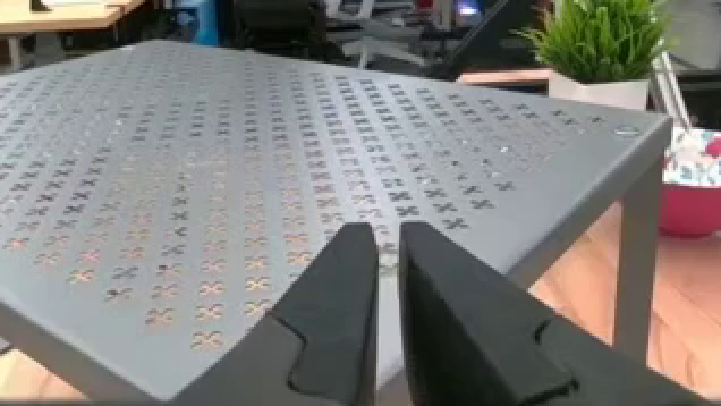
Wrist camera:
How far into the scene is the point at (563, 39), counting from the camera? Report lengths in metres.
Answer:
0.658 metres.
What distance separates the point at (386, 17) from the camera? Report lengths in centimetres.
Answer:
349.8 centimetres or so.
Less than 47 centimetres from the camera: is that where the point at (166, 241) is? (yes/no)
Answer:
yes
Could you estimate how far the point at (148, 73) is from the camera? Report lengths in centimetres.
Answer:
It's about 38.0 centimetres away.
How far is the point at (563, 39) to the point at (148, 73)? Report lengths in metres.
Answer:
It comes to 0.413 metres.
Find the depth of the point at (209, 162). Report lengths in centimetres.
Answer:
It's about 26.0 centimetres away.
